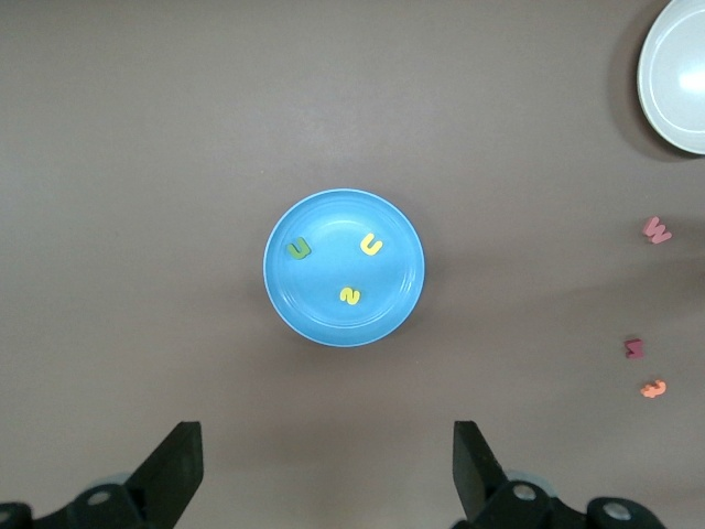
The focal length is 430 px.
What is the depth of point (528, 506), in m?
0.10
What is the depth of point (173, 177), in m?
0.52
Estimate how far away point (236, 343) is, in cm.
56.3
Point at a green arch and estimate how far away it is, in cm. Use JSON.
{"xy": [297, 249], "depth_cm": 53.3}
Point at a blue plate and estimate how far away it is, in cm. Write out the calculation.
Location: (329, 315)
Edges: (263, 267), (424, 267)
Apparent size = 424 - 263 = 161 px
Real size ≈ 19.7 cm
Depth = focal length × real size / apparent size = 430 × 19.7 / 161 = 52.6 cm
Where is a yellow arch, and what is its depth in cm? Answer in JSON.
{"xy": [375, 247], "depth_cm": 53.4}
